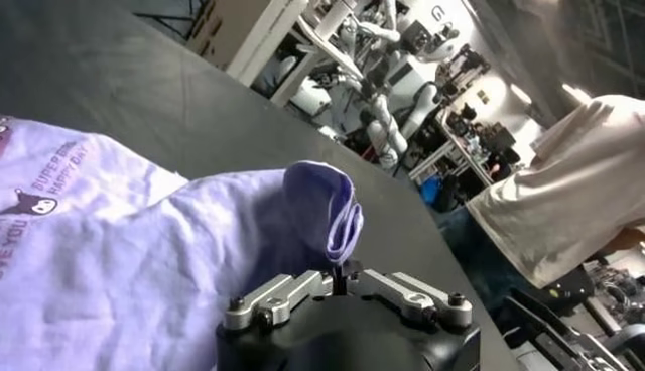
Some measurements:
How far is point 541,191 away from point 314,151, in centimetres? Format: JSON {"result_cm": 82.0}
Please tell me the depth of point 508,351 as seen from the camera. In centimetres, please. Format: JSON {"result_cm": 64.8}
Could you figure out which of point 543,27 and point 314,151 is farther away? Format: JSON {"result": "point 543,27"}
